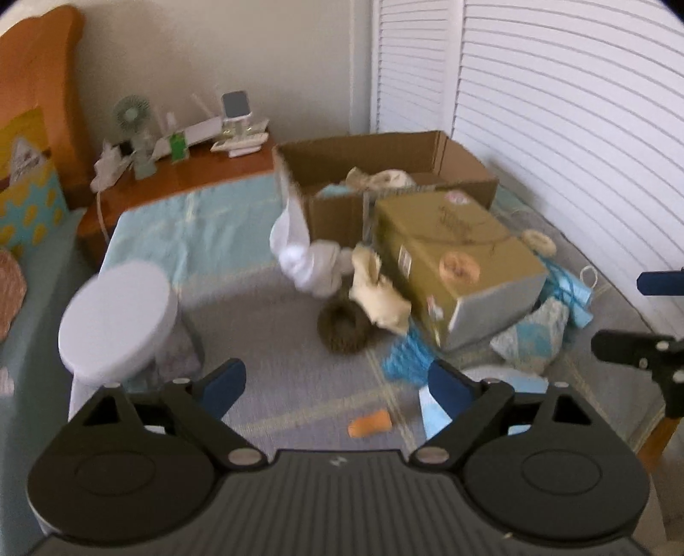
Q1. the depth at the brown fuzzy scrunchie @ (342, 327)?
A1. About 0.238 m.

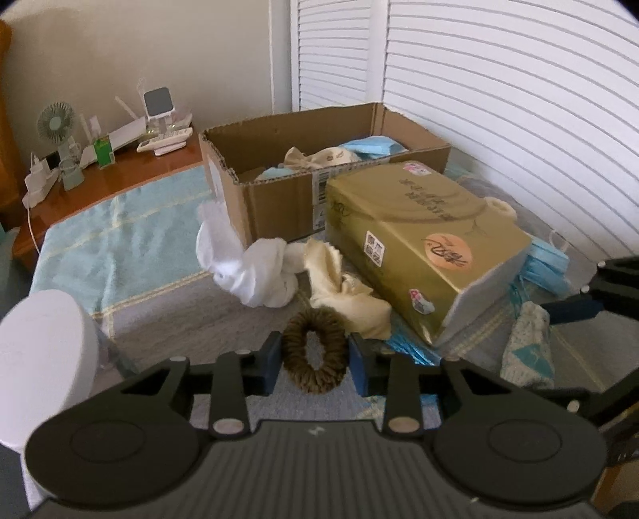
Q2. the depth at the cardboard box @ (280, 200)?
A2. About 0.211 m.

